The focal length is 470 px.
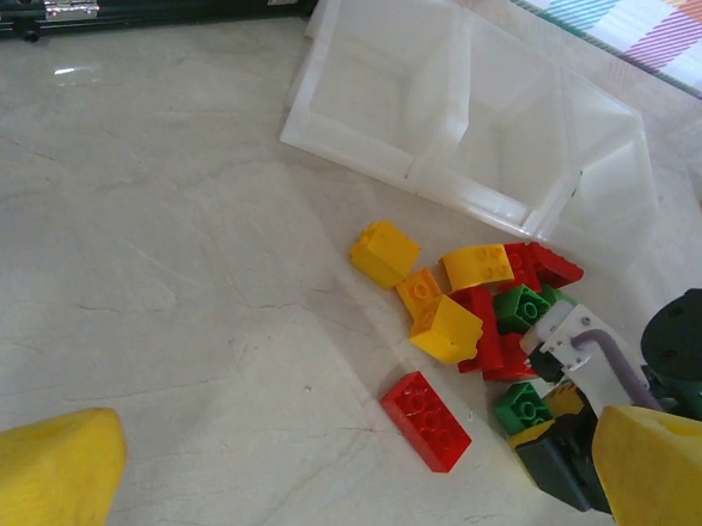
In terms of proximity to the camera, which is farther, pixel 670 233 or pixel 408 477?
pixel 670 233

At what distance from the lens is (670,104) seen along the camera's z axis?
0.732 m

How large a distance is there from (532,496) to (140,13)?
473 mm

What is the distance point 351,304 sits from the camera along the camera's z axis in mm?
357

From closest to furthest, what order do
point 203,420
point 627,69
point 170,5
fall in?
point 203,420
point 170,5
point 627,69

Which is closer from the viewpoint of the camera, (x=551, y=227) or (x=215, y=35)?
(x=215, y=35)

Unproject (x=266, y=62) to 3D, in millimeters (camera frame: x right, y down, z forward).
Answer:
(-73, -173, 403)

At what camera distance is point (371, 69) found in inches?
17.92

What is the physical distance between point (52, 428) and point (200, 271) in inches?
9.49

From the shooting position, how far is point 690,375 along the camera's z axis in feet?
0.667

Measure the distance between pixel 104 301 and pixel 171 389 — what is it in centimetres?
6.7

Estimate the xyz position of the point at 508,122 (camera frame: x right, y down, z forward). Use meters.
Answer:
(0.173, -0.154, 0.507)

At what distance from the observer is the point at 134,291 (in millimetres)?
294

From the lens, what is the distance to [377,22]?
0.438 metres

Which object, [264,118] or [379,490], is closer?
[379,490]

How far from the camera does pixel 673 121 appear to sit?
717 mm

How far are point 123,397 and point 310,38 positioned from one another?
13.54 inches

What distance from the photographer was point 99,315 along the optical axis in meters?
0.281

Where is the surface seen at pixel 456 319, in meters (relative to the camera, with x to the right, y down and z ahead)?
(0.076, 0.041, 0.338)

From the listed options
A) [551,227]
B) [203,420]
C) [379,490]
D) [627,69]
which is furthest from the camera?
[627,69]

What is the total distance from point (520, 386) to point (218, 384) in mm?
232

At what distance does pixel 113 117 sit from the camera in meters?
0.326

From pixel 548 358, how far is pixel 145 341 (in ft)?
0.814
